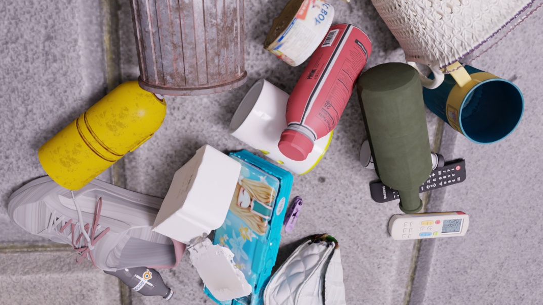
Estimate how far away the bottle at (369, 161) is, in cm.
65.1
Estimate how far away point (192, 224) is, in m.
0.512
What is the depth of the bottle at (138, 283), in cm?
65.4
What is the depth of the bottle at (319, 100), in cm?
53.8
